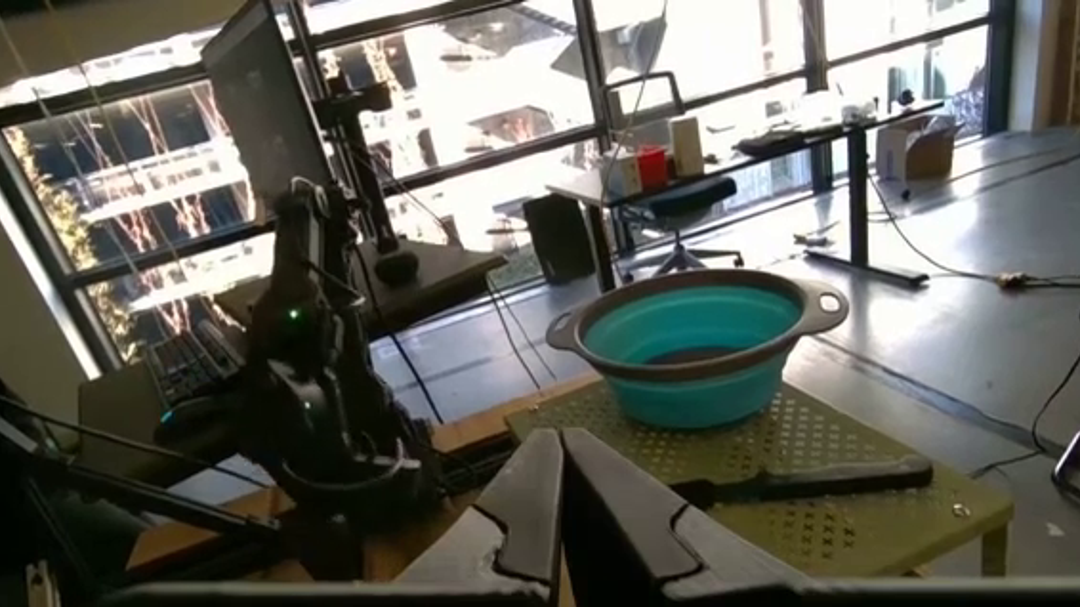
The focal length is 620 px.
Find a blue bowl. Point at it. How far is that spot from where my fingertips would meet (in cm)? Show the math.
Where the fingertips would meet: at (568, 448), depth ≈ 10.9 cm
Blue bowl: at (689, 334), depth ≈ 61.0 cm
Forward = object depth - fingertip depth = 61.0 - 10.9 = 50.1 cm
Right of the fingertips ≈ 16.9 cm
Down from the fingertips ≈ -2.6 cm
Distance = √(forward² + right² + down²) = √(50.1² + 16.9² + (-2.6)²) = 52.9 cm
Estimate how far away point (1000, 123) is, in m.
4.582
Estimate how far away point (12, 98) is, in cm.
302.2
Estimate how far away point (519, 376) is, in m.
2.958
